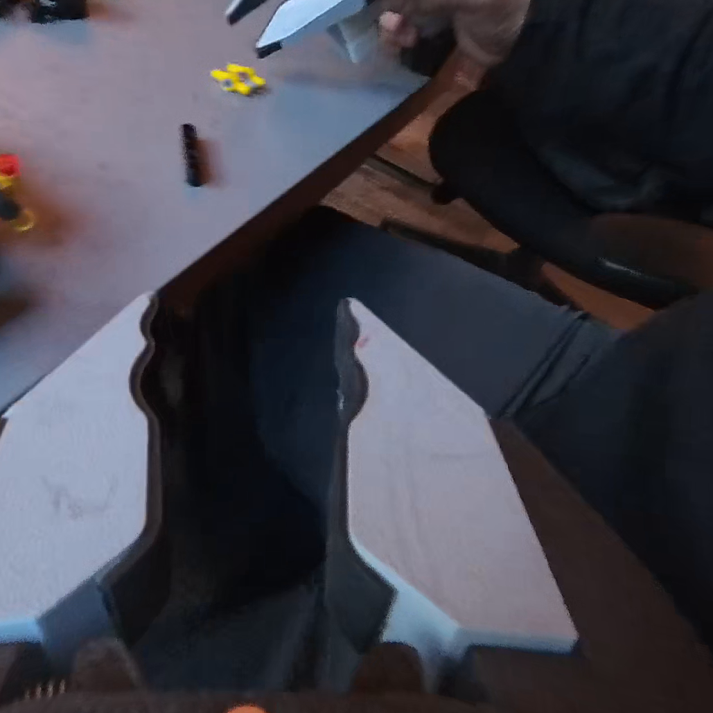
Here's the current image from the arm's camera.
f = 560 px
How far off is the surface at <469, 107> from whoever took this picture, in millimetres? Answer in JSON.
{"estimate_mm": 966}
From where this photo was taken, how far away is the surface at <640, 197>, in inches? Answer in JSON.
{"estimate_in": 33.1}
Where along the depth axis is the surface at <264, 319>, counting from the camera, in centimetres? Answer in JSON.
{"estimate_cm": 37.4}
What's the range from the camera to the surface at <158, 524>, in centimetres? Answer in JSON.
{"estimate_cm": 7.1}
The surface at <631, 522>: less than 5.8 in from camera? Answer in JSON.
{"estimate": false}
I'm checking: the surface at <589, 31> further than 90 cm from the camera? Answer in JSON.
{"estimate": false}
